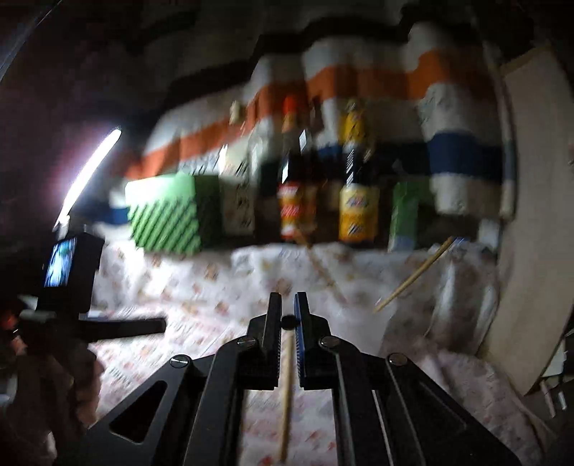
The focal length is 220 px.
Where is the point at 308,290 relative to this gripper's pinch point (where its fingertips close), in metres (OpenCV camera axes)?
(0.033, 0.044, 0.226)

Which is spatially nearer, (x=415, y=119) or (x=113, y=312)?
(x=415, y=119)

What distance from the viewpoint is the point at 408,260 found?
309 mm

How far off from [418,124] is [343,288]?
32.4 centimetres

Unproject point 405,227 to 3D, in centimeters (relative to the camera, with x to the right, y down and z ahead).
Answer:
(18.9, -2.2, 31.7)

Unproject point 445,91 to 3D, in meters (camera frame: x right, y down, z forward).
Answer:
(0.229, -0.218, 0.199)

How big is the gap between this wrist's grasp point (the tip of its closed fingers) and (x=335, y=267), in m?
0.219

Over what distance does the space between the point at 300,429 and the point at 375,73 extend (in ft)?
1.745

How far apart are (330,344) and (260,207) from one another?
1.138 feet

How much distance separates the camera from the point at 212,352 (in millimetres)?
308

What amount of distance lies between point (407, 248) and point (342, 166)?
0.563ft

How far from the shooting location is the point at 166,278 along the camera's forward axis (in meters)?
0.405

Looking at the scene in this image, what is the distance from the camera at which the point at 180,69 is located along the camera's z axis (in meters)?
0.304

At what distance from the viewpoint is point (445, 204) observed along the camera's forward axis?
0.839 feet

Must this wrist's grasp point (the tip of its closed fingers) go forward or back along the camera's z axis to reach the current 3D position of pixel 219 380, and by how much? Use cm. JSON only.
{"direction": "back", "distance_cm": 7.3}

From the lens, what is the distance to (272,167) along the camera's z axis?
1.220 ft

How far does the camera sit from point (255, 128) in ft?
1.186

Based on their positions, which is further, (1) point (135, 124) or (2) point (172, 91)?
(1) point (135, 124)

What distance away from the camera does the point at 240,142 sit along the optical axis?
1.178 ft

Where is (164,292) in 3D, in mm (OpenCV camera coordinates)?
(-267, 111, 417)

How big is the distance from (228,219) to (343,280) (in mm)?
222

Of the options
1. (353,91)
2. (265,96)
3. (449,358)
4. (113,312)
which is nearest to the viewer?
(449,358)

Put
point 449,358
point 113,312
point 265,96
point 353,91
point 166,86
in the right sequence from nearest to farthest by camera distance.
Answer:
1. point 449,358
2. point 353,91
3. point 265,96
4. point 166,86
5. point 113,312

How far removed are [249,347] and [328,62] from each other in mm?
413

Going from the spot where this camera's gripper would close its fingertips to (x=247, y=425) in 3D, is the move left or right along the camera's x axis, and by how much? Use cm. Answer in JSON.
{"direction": "left", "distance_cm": 4.6}

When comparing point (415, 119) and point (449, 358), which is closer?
point (449, 358)

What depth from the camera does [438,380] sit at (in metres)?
0.203
